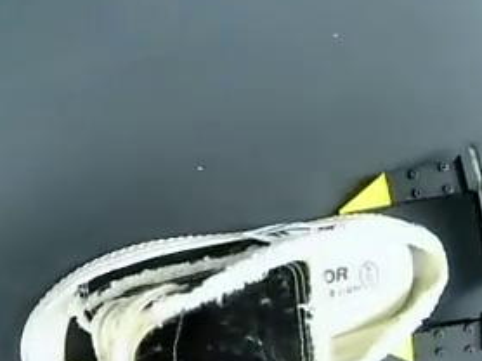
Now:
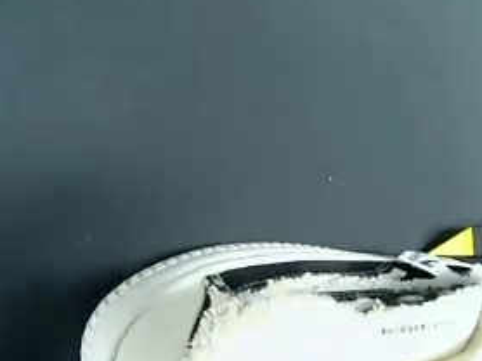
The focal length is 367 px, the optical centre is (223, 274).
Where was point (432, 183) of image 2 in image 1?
[332, 134]
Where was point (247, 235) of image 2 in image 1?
[128, 243]
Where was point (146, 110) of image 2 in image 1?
[37, 165]
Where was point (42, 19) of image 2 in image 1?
out of view
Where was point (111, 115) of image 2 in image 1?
[16, 178]
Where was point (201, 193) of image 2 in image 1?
[87, 219]
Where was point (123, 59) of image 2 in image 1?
[16, 130]
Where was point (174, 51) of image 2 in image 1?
[48, 107]
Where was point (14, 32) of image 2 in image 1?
out of view
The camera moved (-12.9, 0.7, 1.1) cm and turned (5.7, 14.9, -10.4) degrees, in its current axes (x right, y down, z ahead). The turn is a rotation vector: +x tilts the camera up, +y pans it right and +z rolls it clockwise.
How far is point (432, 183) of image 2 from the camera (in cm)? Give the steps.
Same point in image 1: (332, 134)
Lens distortion: too large to triangulate
Estimated depth ≈ 23.3 cm
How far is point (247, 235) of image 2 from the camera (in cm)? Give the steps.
Same point in image 1: (128, 243)
Lens distortion: small
With the camera's turn undone = (128, 243) rotated by (-5.7, -14.9, 10.4) degrees = (22, 251)
Disparity in x = 22 − 247 = -225 px
Pixels from centre = 22 − 223 = -201 px
Depth = (focal length × move right − pixels from centre × move ahead) ÷ disparity = (367 × (-12.9) − (-201) × 1.1) ÷ (-225) = (-4734.3 − (-221.1)) ÷ (-225) = -4513.2 ÷ (-225) = 20.1 cm
